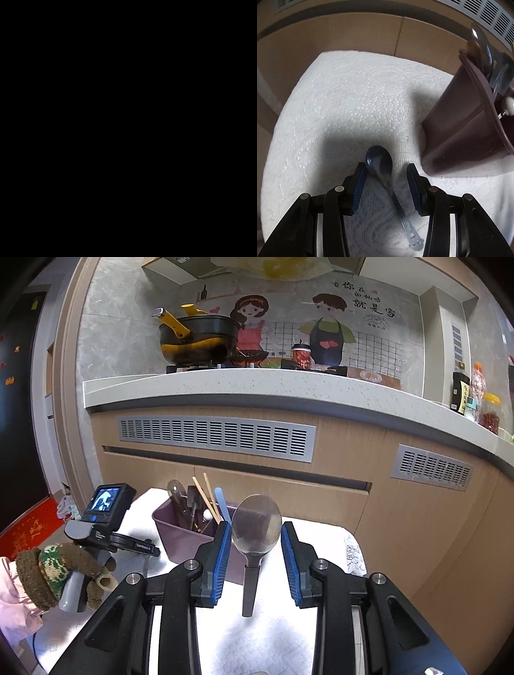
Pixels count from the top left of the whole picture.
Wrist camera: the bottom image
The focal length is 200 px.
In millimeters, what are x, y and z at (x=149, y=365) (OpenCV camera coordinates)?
(-533, -552, 784)

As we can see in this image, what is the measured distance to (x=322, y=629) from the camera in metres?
0.044

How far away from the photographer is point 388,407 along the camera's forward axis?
0.297 m

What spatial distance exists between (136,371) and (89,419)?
0.329m

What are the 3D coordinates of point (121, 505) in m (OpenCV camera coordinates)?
(-0.190, 0.042, 0.231)

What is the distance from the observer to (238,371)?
34.8cm

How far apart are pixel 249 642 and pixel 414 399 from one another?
0.498 m

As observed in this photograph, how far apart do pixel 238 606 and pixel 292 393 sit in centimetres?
37.6

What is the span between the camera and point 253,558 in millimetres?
125

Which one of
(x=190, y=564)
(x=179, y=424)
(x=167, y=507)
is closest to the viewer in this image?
(x=190, y=564)

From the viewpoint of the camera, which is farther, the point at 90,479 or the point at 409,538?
the point at 90,479

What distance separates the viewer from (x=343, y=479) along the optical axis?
16.27 inches

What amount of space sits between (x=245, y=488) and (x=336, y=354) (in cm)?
75.0

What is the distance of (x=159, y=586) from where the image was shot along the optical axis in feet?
0.213

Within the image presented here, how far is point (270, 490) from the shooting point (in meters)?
0.465

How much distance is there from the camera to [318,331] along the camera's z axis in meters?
0.708

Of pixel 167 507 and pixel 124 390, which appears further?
pixel 124 390
